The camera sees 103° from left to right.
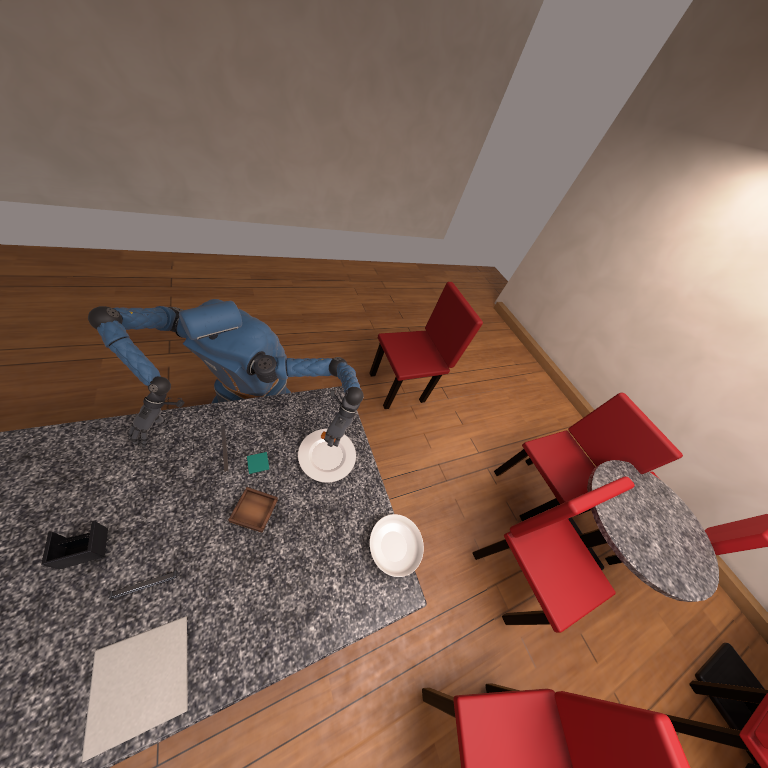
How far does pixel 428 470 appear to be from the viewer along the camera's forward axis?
2312mm

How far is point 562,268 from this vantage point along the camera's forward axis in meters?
3.25

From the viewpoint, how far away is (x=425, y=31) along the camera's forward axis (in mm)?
2997

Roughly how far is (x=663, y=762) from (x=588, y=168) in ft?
12.92

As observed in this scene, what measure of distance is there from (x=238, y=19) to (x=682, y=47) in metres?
3.50

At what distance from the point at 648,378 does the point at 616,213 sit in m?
1.52

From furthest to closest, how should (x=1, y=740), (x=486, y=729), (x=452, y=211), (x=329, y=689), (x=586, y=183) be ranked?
(x=452, y=211)
(x=586, y=183)
(x=329, y=689)
(x=486, y=729)
(x=1, y=740)

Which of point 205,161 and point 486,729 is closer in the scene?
point 486,729

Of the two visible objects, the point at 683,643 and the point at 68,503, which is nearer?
the point at 68,503

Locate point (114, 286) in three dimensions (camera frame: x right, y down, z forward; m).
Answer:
(-2.341, -0.847, 2.618)

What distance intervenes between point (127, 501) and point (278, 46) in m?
3.87

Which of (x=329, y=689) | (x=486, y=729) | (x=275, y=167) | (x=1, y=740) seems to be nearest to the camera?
(x=1, y=740)

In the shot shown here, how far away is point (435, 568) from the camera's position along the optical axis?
1901 mm

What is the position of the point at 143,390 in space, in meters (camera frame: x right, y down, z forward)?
(-1.689, 0.046, 2.117)

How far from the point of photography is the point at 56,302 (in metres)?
2.37

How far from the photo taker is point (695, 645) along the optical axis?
2026 mm

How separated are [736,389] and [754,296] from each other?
65.7cm

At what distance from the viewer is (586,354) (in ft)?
10.29

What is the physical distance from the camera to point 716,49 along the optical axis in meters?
2.09

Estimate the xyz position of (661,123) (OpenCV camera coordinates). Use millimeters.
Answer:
(2201, -2066, 2391)

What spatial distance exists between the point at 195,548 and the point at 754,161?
3.85 meters

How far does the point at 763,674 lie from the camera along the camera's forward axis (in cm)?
202.5
